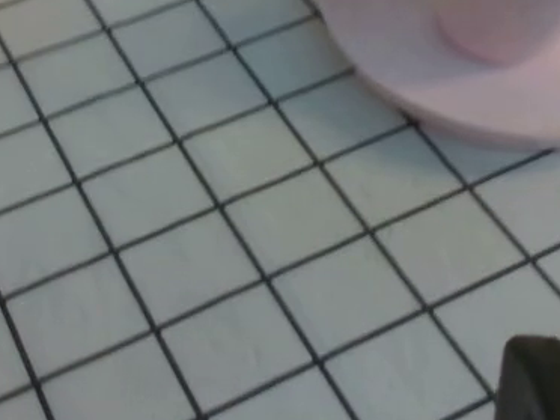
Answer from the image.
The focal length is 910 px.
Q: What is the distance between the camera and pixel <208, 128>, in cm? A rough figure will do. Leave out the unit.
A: 40
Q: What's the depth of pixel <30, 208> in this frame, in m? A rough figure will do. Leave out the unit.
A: 0.38
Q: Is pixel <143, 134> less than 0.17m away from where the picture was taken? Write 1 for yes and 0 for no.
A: 0
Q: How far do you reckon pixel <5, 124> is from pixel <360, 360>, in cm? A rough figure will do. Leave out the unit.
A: 19
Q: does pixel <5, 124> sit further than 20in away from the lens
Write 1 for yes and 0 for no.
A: 0
